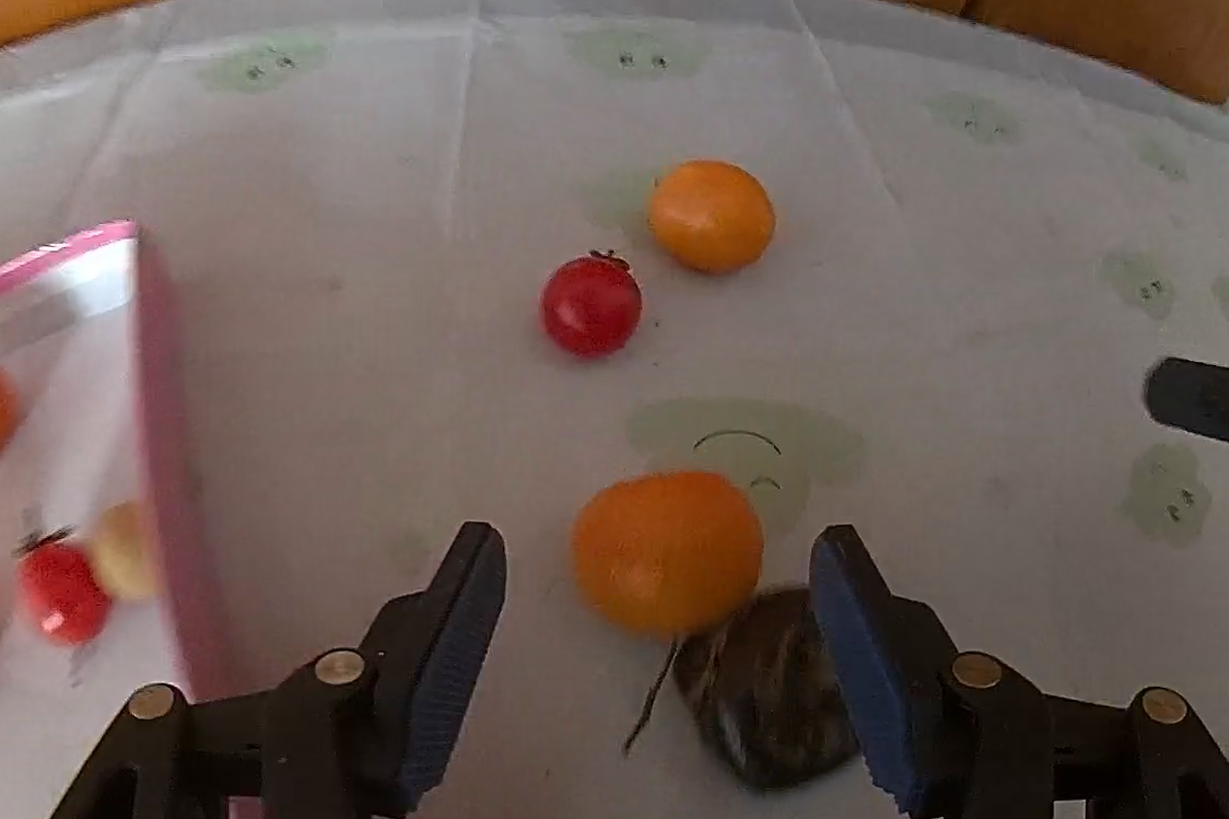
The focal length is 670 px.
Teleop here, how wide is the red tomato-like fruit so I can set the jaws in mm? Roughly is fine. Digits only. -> 29
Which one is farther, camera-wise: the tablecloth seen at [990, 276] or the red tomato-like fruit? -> tablecloth
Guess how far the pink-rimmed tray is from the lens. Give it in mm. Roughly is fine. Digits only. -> 136
